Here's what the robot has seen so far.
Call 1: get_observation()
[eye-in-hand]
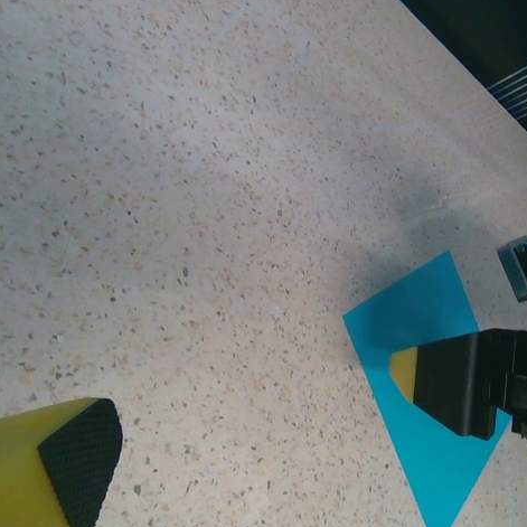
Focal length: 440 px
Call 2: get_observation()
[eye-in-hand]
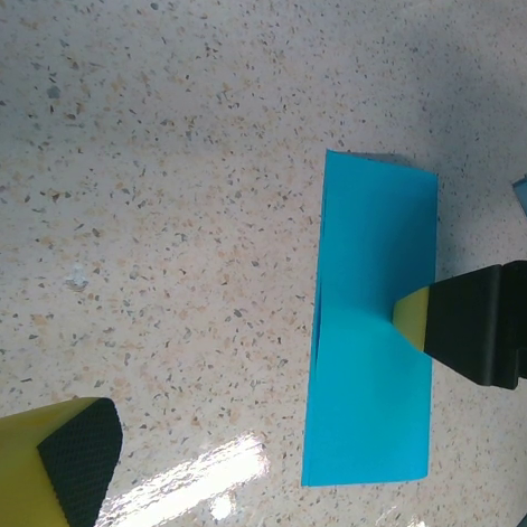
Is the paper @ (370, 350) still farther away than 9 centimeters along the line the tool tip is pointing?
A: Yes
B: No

A

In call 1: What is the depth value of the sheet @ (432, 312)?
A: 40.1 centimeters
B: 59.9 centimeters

A

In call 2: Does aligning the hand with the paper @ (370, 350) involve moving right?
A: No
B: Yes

B

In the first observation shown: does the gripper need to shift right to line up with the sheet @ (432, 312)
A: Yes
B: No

A

